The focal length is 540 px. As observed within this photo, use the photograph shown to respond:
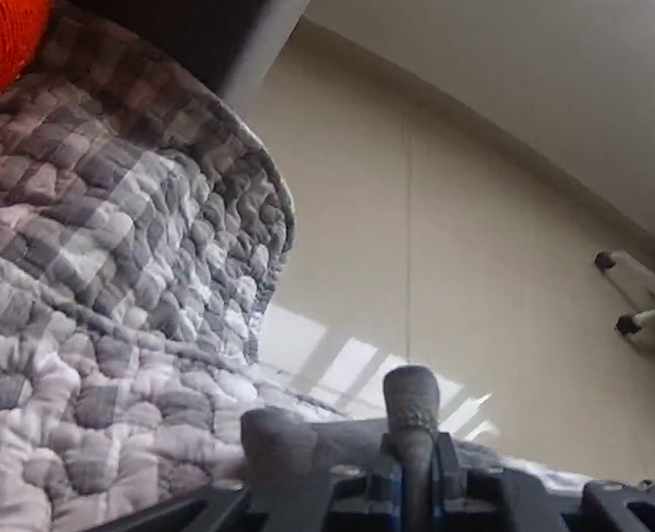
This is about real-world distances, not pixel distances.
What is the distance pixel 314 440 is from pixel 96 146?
17.8 centimetres

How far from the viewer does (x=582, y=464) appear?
2.940 ft

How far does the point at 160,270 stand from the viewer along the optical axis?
0.247 m

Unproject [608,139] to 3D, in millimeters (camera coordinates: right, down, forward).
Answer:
(1021, -493, 1783)

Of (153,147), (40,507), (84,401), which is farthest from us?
(153,147)

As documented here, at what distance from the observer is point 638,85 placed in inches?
64.78

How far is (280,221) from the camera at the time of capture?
36.1 cm

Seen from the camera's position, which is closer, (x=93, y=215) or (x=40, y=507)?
(x=40, y=507)

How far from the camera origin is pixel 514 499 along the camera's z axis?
0.277 feet

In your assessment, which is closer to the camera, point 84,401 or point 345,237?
point 84,401

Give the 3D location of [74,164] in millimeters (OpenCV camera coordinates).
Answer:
(-115, -47, 225)

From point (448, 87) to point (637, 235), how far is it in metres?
1.000

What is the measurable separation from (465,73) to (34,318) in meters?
1.797

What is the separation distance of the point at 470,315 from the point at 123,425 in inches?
38.83

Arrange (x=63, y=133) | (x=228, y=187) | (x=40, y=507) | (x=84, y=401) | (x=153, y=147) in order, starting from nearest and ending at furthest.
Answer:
(x=40, y=507), (x=84, y=401), (x=63, y=133), (x=153, y=147), (x=228, y=187)

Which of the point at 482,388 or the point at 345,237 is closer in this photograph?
the point at 482,388

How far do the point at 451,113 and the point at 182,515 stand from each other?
1882 mm

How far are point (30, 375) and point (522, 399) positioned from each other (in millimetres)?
950

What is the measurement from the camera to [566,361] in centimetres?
112.9

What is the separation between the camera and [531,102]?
175.5 cm

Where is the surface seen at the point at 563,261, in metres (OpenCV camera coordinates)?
(0.696, -0.022, 1.507)

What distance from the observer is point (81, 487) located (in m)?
0.134

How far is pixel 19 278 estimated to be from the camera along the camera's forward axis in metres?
0.171
